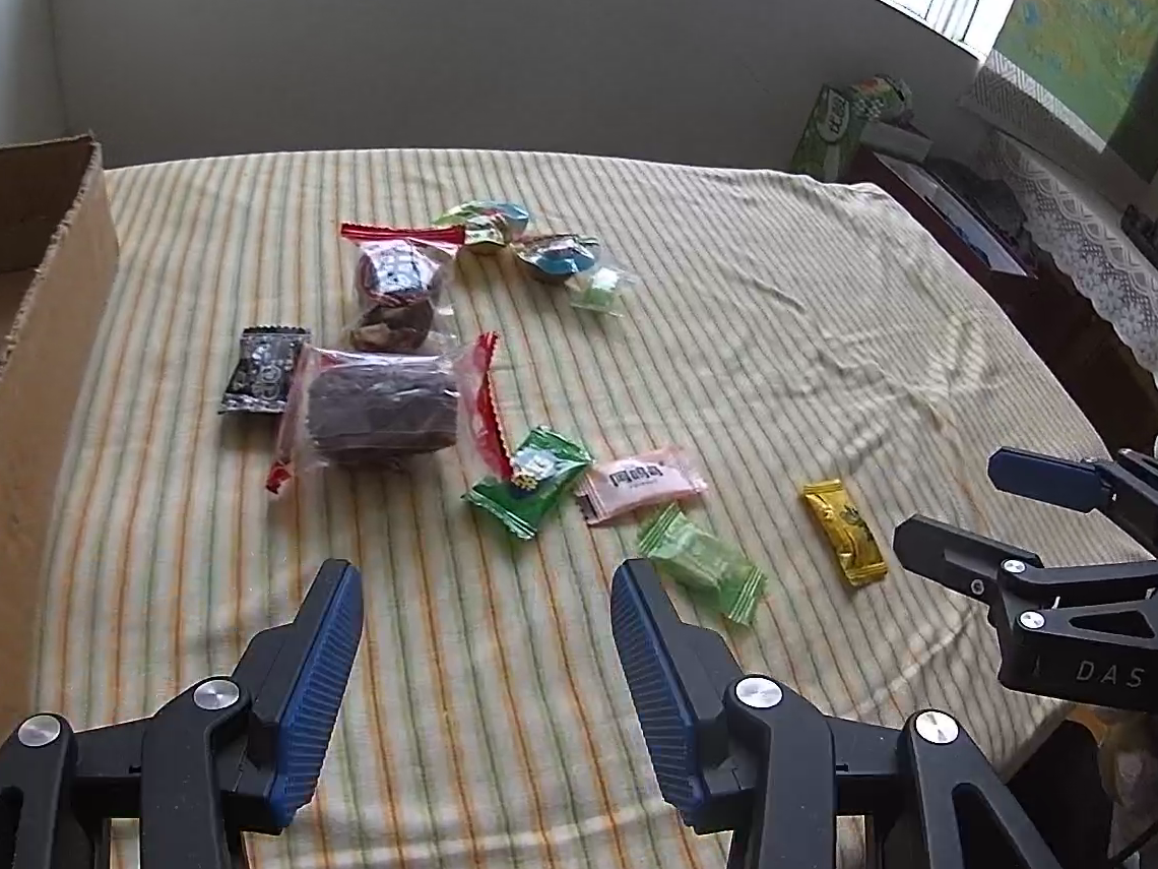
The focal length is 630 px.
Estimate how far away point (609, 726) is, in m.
0.16
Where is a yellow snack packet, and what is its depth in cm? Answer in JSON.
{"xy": [856, 551], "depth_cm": 20.0}
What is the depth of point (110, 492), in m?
0.18
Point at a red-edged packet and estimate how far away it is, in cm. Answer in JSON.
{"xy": [360, 409], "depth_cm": 18.5}
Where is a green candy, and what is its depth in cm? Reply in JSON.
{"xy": [547, 463], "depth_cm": 21.1}
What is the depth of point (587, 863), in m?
0.13
